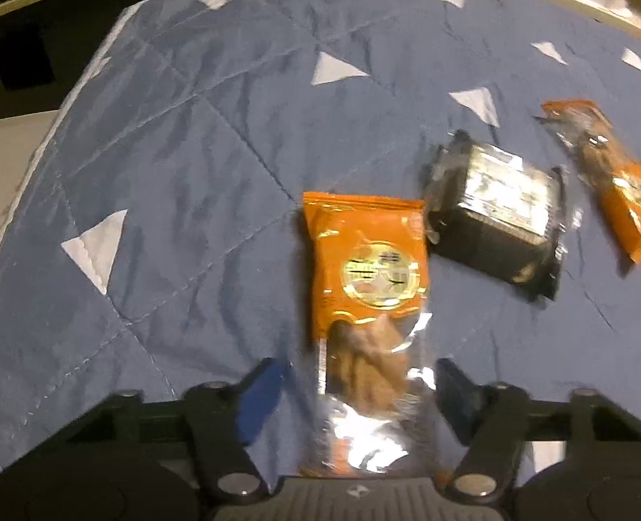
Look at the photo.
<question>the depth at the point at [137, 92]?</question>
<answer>9.2in</answer>
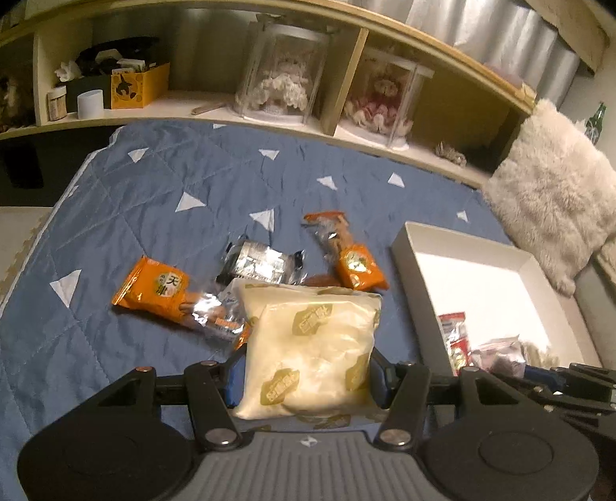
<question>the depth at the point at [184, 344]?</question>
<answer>9.3in</answer>
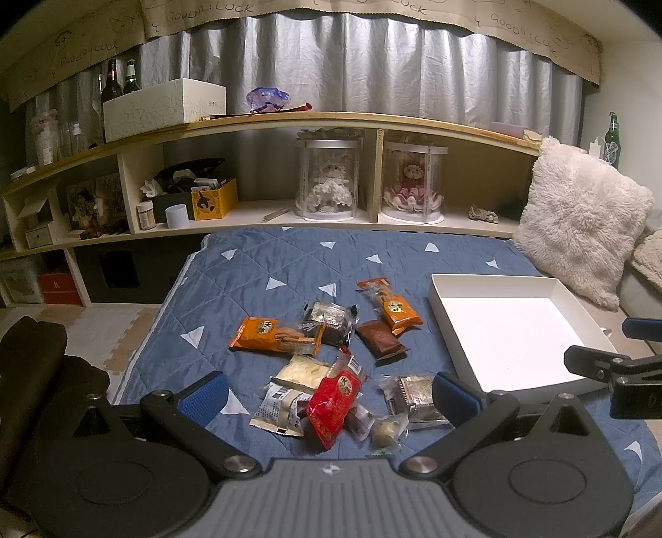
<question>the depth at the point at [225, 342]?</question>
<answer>17.2in</answer>
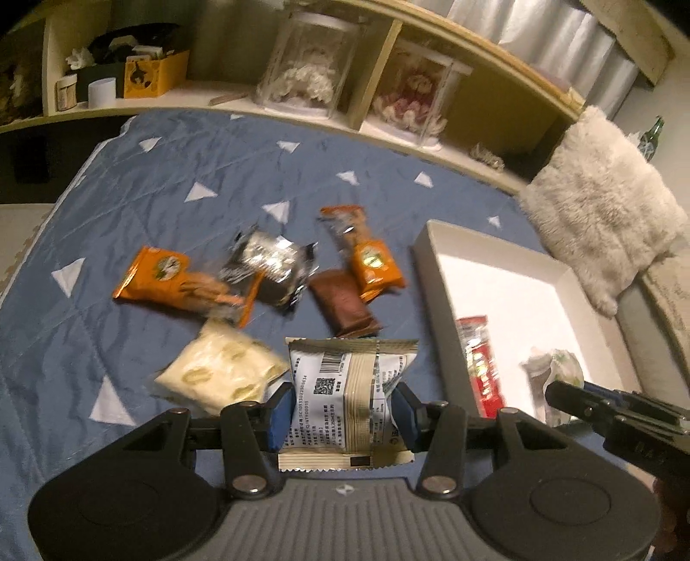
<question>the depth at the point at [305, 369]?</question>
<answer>5.4in</answer>
